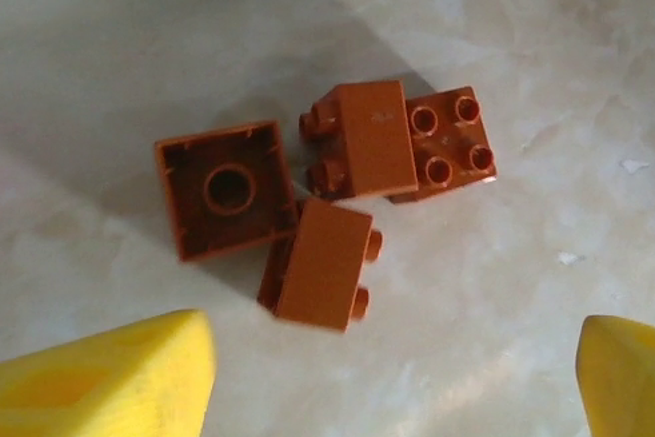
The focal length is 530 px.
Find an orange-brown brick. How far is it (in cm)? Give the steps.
Position in the image: (356, 130)
Endpoints: (347, 85), (364, 194)
Size in the image = √((364 − 347)² + (194 − 85)²) = 110 px
True size ≈ 3.0 cm
Depth = focal length × true size / size in the image = 530 × 3.0 / 110 = 14.5 cm
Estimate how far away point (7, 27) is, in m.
0.14
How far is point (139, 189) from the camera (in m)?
0.15
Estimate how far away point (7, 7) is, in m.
0.14
